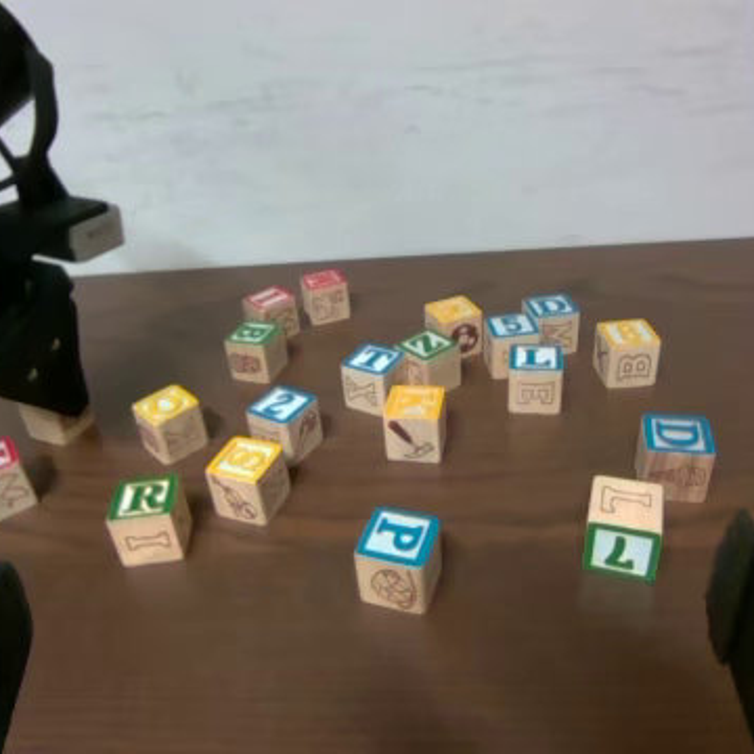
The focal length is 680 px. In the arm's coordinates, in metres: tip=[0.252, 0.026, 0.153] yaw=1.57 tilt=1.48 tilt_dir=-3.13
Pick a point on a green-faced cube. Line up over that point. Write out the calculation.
Green-faced cube: pixel (149, 522)
Spot straight below the gripper: below the image
Offset right in the image ~ -0.116 m
Offset up in the image ~ 0.173 m
Image right, in the arm's axes = (cos(yaw), sin(yaw)) = (cos(1.57), sin(1.57)) = (0.001, 1.000)
Image up, in the arm's axes = (-sin(yaw), cos(yaw)) = (-1.000, 0.001)
Move = offset right * image right + offset up * image up = -0.116 * (0.001, 1.000) + 0.173 * (-1.000, 0.001) = (-0.173, -0.116) m
Target = tip + move = (0.252, 0.026) + (-0.173, -0.116) = (0.079, -0.090) m
Length of the move = sqrt((-0.173)**2 + (-0.116)**2) = 0.208 m
Already lined up (within 0.02 m)? 0.208 >= 0.02, so no
